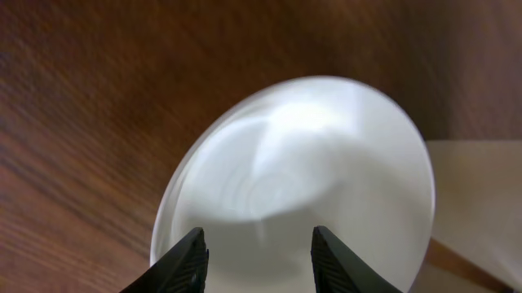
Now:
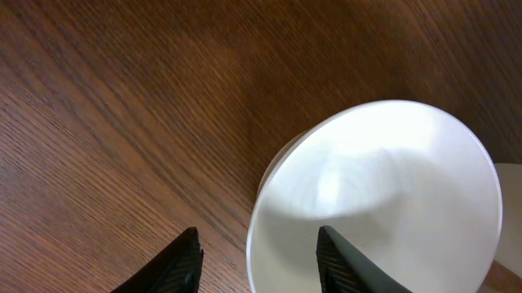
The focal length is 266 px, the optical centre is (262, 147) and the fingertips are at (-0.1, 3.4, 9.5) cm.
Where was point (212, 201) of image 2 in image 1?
[123, 216]
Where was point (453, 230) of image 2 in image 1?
[391, 215]
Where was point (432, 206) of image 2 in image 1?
[369, 191]
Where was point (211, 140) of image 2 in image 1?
[112, 142]
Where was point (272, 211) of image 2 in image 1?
[199, 218]
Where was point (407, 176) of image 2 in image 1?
[343, 162]
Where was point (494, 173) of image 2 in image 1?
[425, 150]
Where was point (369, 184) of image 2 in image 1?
[305, 175]
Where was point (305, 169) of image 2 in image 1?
[233, 166]
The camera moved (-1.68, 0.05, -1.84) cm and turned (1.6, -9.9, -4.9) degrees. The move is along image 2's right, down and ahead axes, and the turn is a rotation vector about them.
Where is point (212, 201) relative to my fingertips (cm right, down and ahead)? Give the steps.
Match in image 1: (123, 216)
Lens distortion: small
Corrected for the turn = (123, 216) rotated by (-1.6, 9.9, 4.9) degrees = (171, 209)
Disparity in x = 171 - 212 = -41 px
Pixels from centre = 171 - 262 = -91 px
Depth = (focal length * move right - pixels from centre * move ahead) / disparity = (266 * (-1.68) - (-91) * (-1.84)) / (-41) = (-446.88 - 167.44) / (-41) = -614.32 / (-41) = 15.0 cm
Right of the camera = (x - centre x) * depth / focal length = (212 - 262) * 15.0 / 266 = -2.8 cm
Down from the camera = (y - centre y) * depth / focal length = (201 - 147) * 15.0 / 266 = 3.0 cm
Offset = (right, down, depth) - fingertips = (-2.8, 3.0, 15.0) - (-0.1, 3.4, 9.5) = (-2.7, -0.4, 5.5) cm
Between the fingers? no
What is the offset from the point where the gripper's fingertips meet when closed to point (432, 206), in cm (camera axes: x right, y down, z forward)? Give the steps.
Match in image 1: (369, 191)
Lens distortion: small
Corrected for the turn = (369, 191) rotated by (-1.6, 9.9, 4.9) degrees = (423, 215)
Disparity in x = 423 - 432 = -9 px, too small to triangulate
Depth ≈ 14.8 cm
Right of the camera ≈ 9.6 cm
Down from the camera ≈ 3.4 cm
Offset = (right, down, depth) - fingertips = (9.6, 3.4, 14.8) - (-0.1, 3.4, 9.5) = (9.7, 0.0, 5.3) cm
Between the fingers? no
